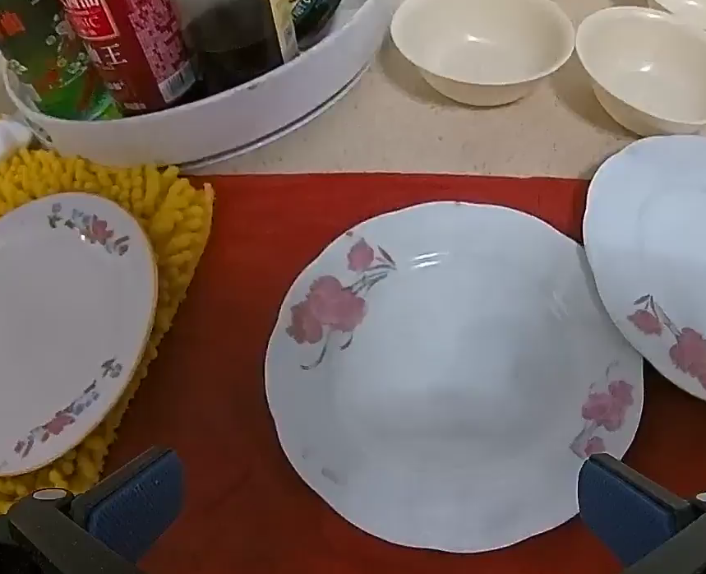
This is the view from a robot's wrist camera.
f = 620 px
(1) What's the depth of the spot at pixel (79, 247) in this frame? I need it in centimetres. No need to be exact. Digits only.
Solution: 34
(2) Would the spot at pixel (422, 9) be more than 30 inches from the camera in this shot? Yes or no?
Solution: no
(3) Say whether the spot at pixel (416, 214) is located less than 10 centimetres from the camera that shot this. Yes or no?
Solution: no
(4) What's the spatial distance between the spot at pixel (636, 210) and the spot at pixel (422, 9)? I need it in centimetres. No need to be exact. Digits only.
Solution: 20
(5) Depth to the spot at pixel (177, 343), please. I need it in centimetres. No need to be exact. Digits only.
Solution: 32
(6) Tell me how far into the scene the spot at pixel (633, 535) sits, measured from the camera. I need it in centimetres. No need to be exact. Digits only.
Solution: 10
